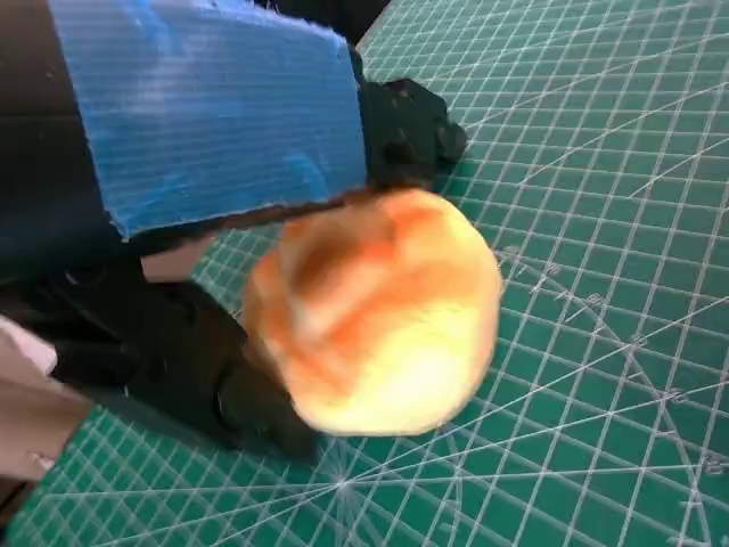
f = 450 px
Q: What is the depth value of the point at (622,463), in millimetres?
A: 105
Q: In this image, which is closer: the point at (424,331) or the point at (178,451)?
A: point at (424,331)
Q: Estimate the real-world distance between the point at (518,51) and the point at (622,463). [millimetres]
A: 175
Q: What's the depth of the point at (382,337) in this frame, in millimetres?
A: 109
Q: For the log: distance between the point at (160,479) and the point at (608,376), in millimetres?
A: 152
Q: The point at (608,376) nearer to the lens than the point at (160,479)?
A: yes
